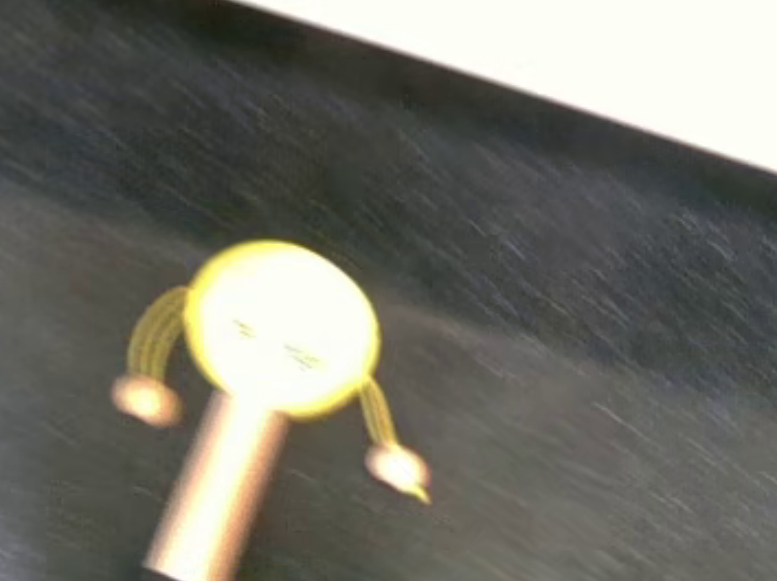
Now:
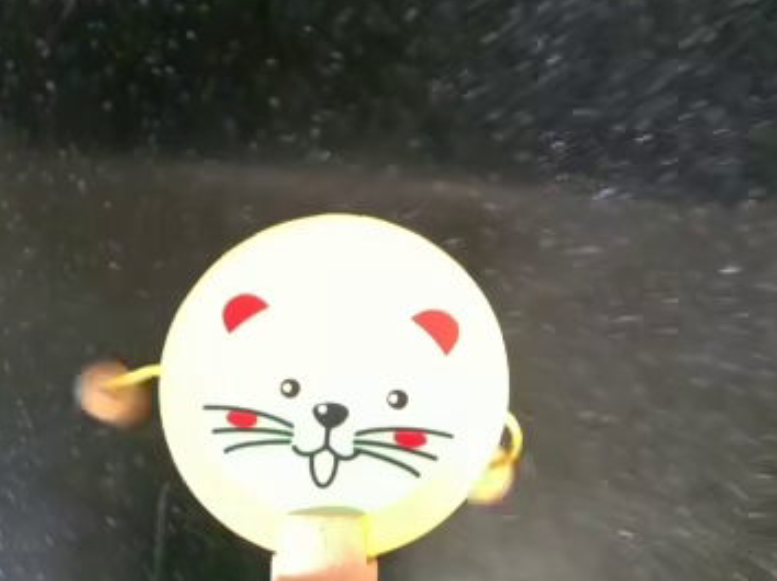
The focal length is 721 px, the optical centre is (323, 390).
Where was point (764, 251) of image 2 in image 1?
[626, 398]
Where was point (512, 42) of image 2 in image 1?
[481, 225]
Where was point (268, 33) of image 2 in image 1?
[320, 185]
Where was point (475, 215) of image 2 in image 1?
[435, 333]
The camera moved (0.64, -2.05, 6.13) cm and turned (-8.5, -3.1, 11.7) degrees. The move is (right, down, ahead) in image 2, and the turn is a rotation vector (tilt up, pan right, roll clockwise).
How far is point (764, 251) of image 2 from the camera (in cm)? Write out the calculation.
Match in image 1: (626, 398)
Lens distortion: small
Without the rotation = (626, 398) rotated by (8.5, 3.1, -11.7) degrees = (662, 221)
Parallax in x = 662 - 764 = -102 px
Pixels from centre = 662 - 323 = 339 px
Depth = (focal length · move right - pixels from centre · move ahead) / parallax = (721 · 0.64 - 339 · 6.13) / (-102) = (461.44 - 2078.07) / (-102) = -1616.63 / (-102) = 15.8 cm
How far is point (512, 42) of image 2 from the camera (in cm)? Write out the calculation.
Match in image 1: (481, 225)
Lens distortion: small
Without the rotation = (481, 225) rotated by (8.5, 3.1, -11.7) degrees = (481, 70)
Parallax in x = 481 - 512 = -31 px
Pixels from centre = 481 - 323 = 158 px
Depth = (focal length · move right - pixels from centre · move ahead) / parallax = (721 · 0.64 - 158 · 6.13) / (-31) = (461.44 - 968.54) / (-31) = -507.1 / (-31) = 16.4 cm
